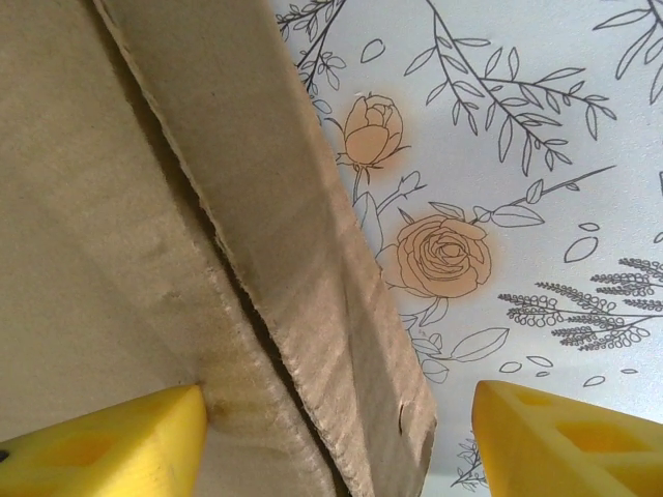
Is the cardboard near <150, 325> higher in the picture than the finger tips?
Yes
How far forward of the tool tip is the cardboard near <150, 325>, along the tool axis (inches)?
~0.4 in
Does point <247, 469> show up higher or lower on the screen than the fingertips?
Lower
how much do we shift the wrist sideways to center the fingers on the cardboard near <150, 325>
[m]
Left: 0.045 m
